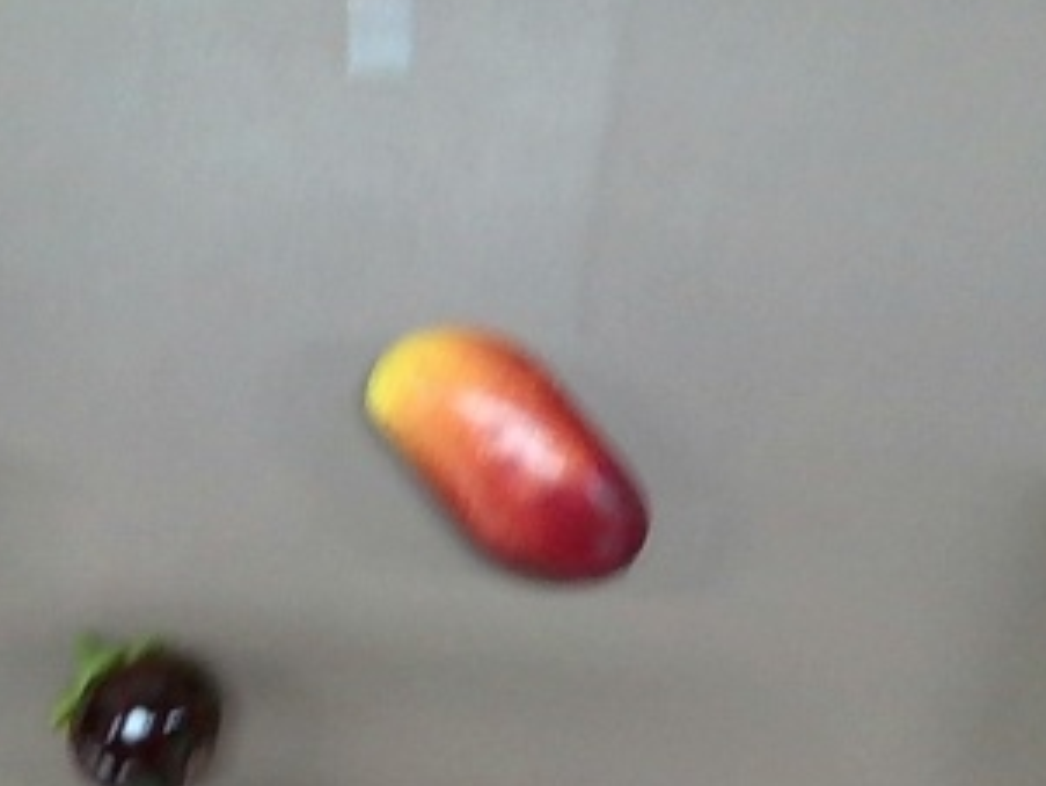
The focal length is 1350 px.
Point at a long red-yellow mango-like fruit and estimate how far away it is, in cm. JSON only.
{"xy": [474, 415], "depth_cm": 49.5}
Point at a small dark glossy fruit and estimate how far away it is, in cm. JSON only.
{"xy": [144, 704], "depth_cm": 51.4}
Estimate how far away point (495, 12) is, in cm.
51.9
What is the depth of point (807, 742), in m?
0.571
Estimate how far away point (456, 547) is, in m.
0.552
